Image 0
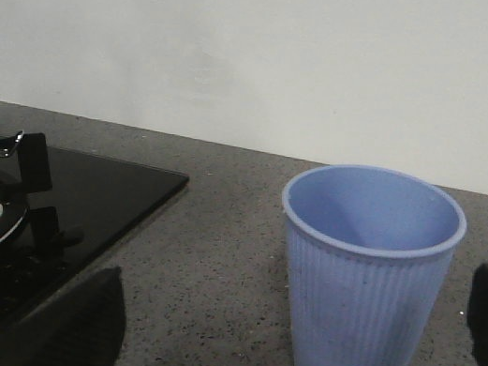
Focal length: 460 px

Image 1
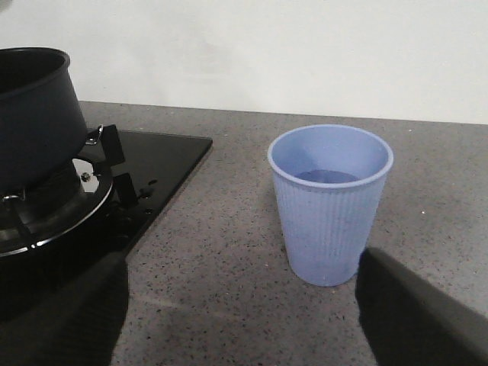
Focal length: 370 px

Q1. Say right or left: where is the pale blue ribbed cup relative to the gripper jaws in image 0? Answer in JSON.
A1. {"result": "right"}

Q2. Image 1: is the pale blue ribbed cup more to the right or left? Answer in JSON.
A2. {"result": "right"}

